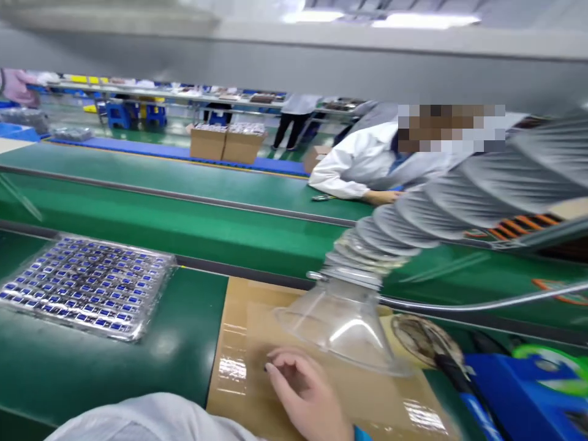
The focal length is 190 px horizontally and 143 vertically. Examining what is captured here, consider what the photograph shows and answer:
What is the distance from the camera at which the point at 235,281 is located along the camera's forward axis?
0.45 metres

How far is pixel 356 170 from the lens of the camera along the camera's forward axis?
107.4cm

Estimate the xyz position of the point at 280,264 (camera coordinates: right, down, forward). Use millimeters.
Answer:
(-34, 157, 563)

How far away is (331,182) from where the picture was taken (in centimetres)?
105.5

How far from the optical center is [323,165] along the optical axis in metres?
1.04

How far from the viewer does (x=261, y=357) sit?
0.38 meters

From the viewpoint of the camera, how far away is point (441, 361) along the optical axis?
45.9 cm

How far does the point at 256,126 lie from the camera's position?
2.45m

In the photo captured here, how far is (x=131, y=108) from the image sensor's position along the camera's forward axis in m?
3.42

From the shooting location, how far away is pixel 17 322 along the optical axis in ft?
0.55
